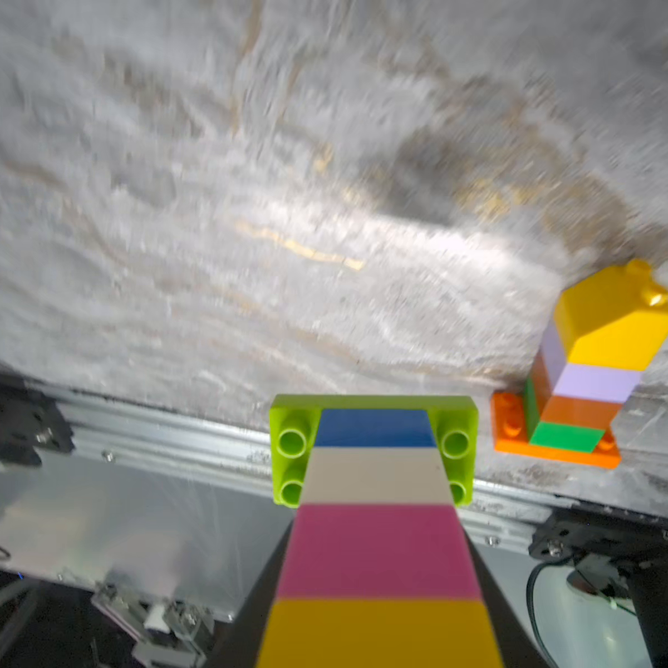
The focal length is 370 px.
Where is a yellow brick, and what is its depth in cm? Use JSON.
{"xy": [318, 634], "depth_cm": 5.6}
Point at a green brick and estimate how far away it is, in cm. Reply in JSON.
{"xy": [296, 411], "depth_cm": 11.1}
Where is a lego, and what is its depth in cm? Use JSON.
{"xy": [615, 316], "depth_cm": 14.7}
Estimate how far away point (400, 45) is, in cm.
12.9
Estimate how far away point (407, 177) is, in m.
0.155
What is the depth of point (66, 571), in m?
0.604
